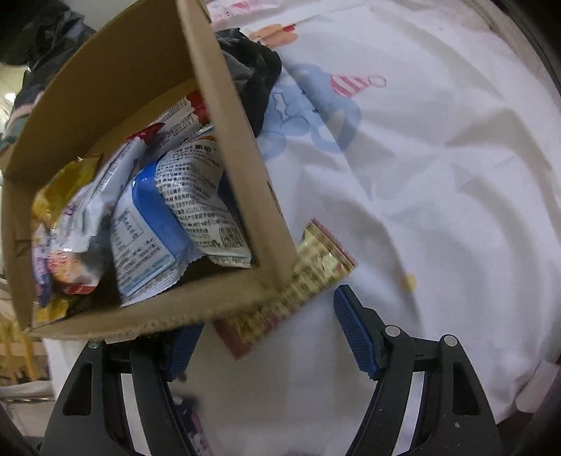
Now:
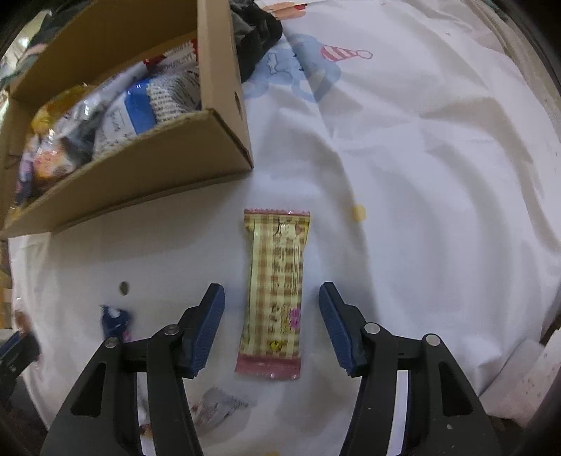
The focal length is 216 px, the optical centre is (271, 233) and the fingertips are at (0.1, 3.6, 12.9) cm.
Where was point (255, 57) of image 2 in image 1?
[263, 106]
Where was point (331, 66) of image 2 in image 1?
[347, 103]
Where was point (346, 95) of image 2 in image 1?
[374, 141]
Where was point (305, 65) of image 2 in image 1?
[318, 105]
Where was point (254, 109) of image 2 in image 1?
[278, 173]
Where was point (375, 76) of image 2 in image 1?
[396, 108]
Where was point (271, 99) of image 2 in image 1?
[293, 157]
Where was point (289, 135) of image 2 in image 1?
[323, 203]
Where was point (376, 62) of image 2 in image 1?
[392, 89]
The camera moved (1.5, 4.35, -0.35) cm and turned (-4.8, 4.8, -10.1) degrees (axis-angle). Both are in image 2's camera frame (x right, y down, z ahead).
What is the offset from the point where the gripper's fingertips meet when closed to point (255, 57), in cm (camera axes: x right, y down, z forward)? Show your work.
In image 1: (263, 106)
Lens distortion: too large to triangulate
Depth ≈ 14.9 cm
Right of the camera ≈ -1.5 cm
Down from the camera ≈ -16.1 cm
From the fingertips = (right, down, depth) - fingertips = (-1.5, -16.1, 14.9) - (0.1, 3.6, 12.9) = (-1.6, -19.7, 2.0) cm
Would closing now pinch that exact spot? no
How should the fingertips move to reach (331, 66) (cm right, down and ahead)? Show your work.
In image 1: (347, 103)
Lens distortion: too large to triangulate
Depth ≈ 14.7 cm
Right of the camera ≈ 5.4 cm
Down from the camera ≈ -15.1 cm
From the fingertips = (right, down, depth) - fingertips = (5.4, -15.1, 14.7) - (0.1, 3.6, 12.9) = (5.3, -18.7, 1.8) cm
Would closing now pinch that exact spot? no
